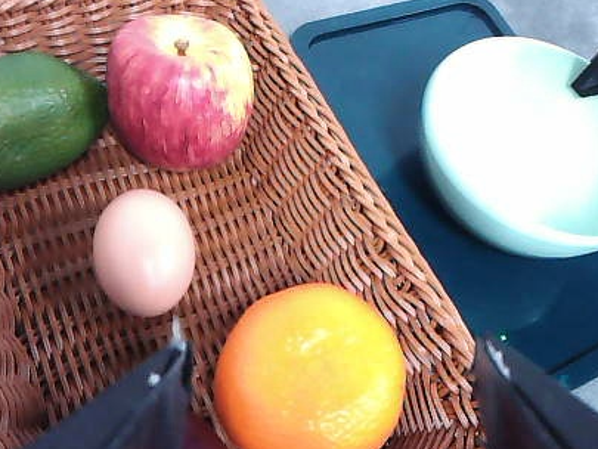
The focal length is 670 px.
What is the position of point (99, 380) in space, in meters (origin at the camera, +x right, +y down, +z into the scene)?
(-0.087, 0.068, 0.303)

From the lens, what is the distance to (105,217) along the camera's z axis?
303 millimetres

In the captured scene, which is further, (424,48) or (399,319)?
(424,48)

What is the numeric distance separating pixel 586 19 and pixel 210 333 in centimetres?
37.9

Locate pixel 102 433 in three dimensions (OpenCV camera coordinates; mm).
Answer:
(-26, 28, 94)

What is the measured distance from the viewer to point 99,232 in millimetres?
301

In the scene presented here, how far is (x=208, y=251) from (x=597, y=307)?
21.8 centimetres

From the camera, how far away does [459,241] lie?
38.1 centimetres

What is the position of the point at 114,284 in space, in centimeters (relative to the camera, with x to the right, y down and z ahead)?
(-7.8, 2.5, 29.4)

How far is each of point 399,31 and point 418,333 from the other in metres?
0.24

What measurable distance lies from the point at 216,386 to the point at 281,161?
12.6 cm

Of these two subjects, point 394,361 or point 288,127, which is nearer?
point 394,361

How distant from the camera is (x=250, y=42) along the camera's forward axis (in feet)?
1.18

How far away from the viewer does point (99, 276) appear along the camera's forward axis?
299mm

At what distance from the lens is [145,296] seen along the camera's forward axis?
29.1cm

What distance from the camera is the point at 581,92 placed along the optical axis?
39.0 centimetres

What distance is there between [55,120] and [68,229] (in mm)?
54

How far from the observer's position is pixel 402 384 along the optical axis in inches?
10.57

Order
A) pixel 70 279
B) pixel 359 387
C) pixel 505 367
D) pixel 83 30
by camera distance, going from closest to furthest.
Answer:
pixel 505 367 < pixel 359 387 < pixel 70 279 < pixel 83 30

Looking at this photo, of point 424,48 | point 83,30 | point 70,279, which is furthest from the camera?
point 424,48

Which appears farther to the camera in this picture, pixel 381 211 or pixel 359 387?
pixel 381 211

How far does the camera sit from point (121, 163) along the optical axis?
0.36 m
